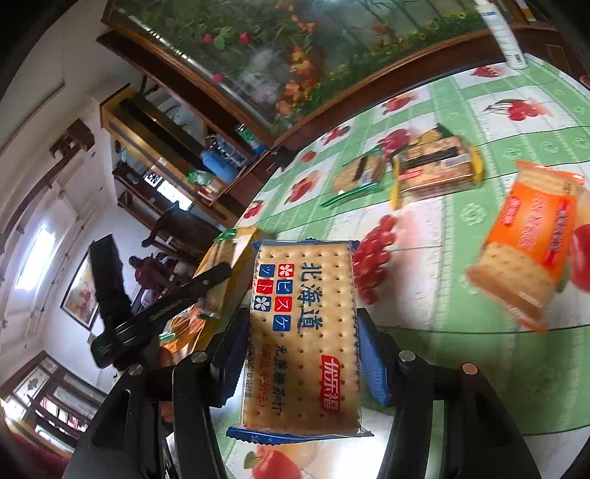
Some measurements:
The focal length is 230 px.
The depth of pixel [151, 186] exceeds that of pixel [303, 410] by 303.3 cm.
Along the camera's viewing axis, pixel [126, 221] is 380.0 cm out.
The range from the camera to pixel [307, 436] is 7.1 cm.
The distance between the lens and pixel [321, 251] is 13.3 cm.
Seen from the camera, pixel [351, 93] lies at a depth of 90.9 cm.
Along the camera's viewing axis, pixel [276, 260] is 13.2 cm out.
